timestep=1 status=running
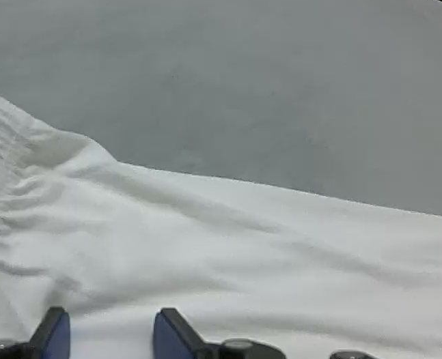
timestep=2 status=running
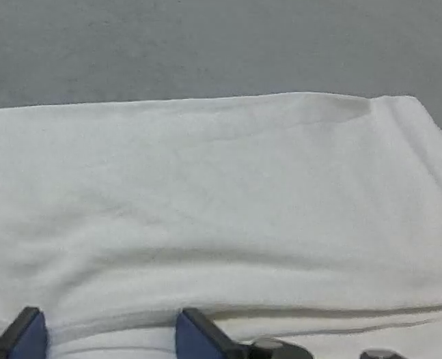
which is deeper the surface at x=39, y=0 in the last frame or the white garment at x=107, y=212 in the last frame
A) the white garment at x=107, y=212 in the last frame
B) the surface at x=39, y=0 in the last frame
B)
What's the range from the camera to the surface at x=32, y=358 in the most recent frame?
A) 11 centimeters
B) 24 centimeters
A)
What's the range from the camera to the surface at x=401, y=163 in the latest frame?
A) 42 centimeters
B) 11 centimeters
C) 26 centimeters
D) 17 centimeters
C)
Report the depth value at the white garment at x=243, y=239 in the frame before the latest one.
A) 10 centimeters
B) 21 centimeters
B)
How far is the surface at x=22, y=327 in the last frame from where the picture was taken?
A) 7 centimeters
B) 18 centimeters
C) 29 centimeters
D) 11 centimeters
D)
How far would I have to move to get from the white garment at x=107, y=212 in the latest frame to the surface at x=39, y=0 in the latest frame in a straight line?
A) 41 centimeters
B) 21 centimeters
B)
